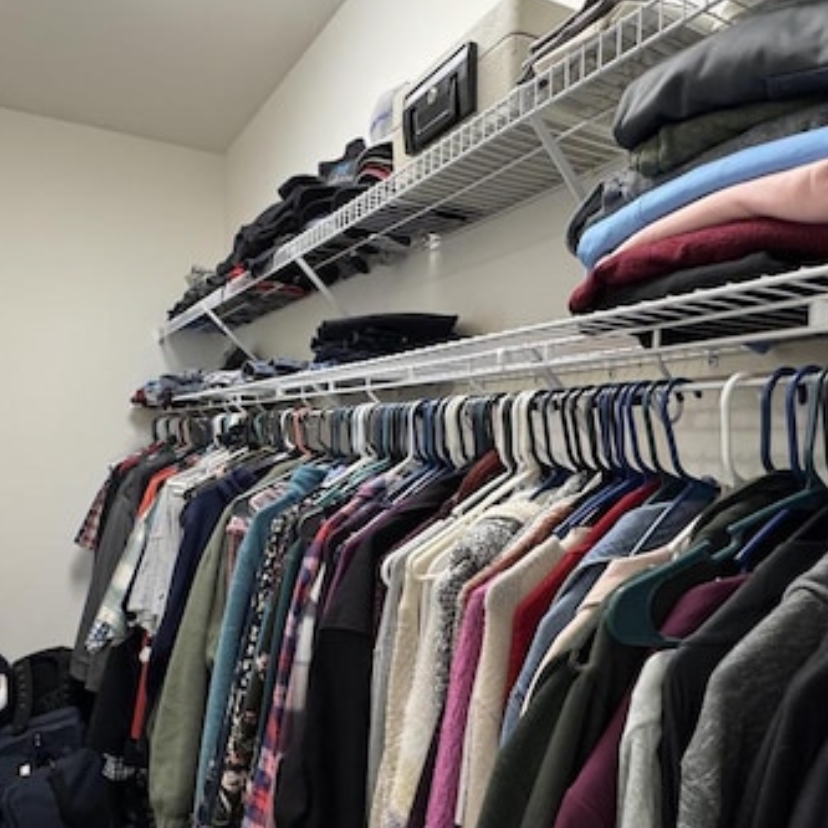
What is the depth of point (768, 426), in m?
0.70
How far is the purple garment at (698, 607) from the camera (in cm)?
57.4
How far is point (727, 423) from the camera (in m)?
0.73
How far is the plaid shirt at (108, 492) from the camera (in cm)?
269.3
